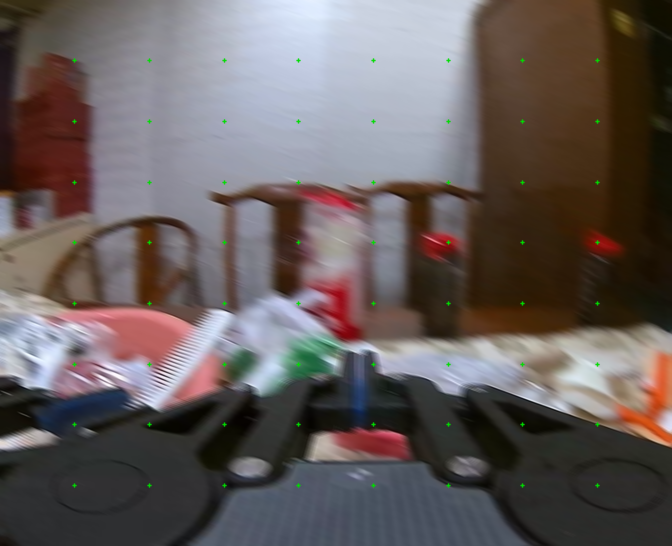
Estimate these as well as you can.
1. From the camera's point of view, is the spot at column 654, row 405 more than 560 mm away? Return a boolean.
False
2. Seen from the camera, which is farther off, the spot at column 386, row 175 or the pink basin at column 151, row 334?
The spot at column 386, row 175.
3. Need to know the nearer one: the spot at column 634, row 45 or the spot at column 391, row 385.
The spot at column 391, row 385.
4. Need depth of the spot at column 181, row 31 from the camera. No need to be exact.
1318 mm.
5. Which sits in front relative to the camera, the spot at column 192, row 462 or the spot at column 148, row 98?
The spot at column 192, row 462.
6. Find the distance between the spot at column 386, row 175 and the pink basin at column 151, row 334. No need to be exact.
1263 mm.
